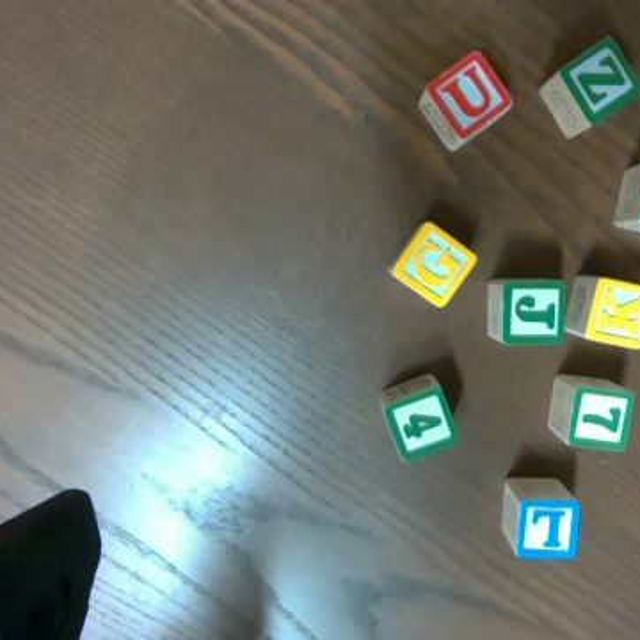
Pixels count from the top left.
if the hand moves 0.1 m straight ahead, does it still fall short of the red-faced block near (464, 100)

yes

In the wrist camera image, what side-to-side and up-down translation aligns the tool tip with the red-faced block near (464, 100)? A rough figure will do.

right: 0.04 m / up: 0.05 m

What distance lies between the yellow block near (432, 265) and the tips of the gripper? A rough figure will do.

0.18 m

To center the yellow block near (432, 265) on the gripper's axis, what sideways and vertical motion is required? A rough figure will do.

right: 0.03 m / down: 0.02 m

